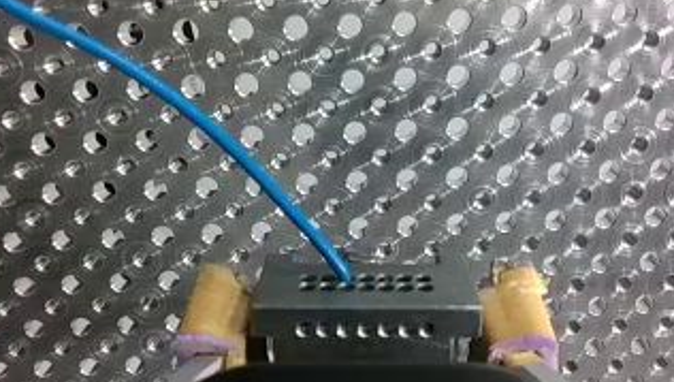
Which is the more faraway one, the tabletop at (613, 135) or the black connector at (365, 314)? The tabletop is the more distant one.
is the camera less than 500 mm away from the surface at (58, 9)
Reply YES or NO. YES
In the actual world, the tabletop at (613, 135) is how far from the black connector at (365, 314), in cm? About 18.4 cm.
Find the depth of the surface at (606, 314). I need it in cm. 27.6 cm from the camera.
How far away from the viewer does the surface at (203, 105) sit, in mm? Looks like 248 mm.
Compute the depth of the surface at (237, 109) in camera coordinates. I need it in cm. It's about 24.8 cm away.
